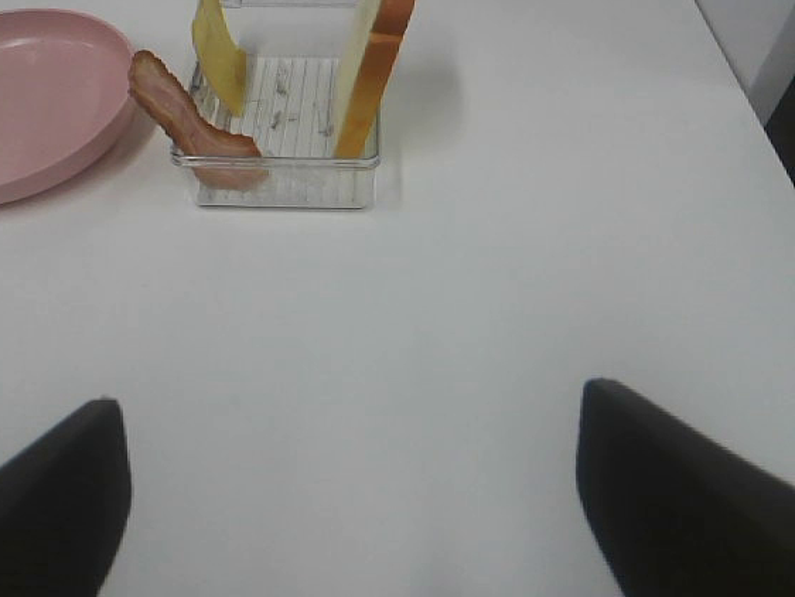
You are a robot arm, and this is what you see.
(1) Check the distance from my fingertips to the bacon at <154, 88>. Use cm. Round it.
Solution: The gap is 36 cm.
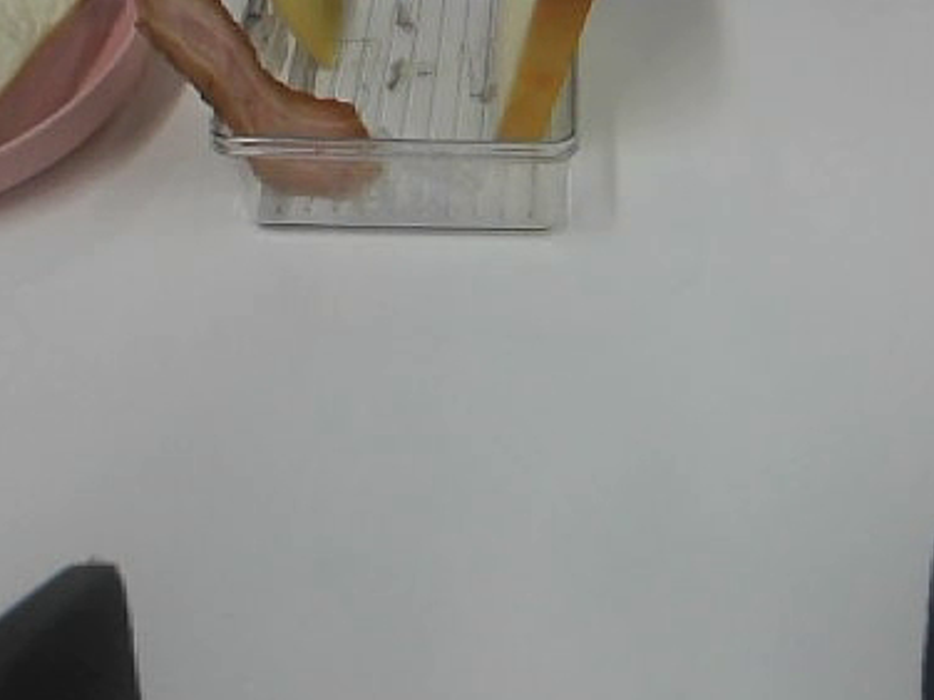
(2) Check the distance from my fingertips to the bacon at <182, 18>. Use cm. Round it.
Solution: The gap is 36 cm.
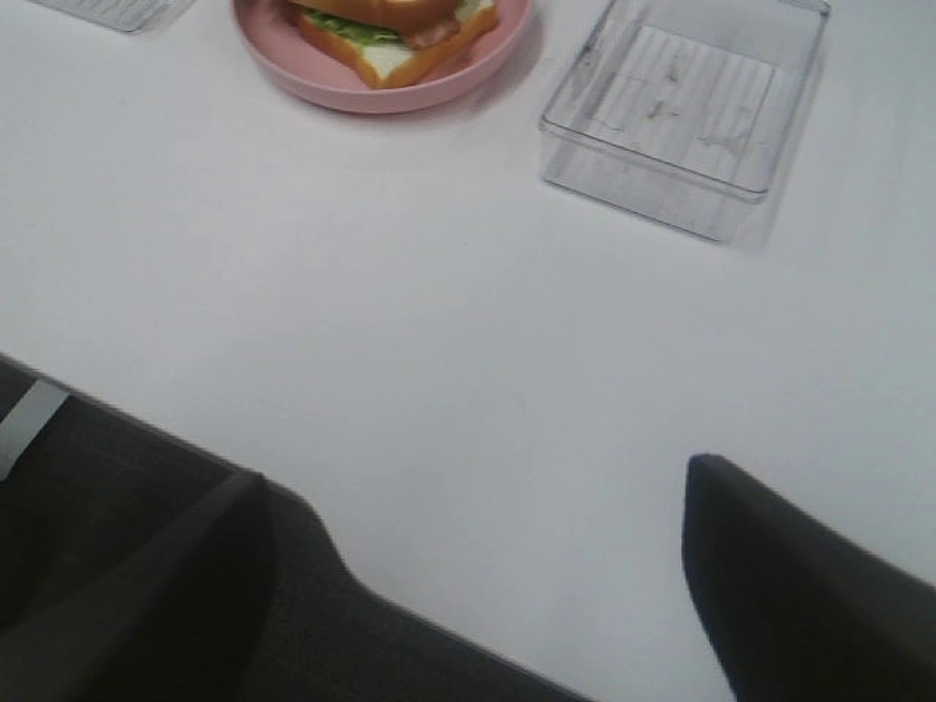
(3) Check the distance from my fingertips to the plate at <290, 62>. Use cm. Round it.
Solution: The gap is 45 cm.
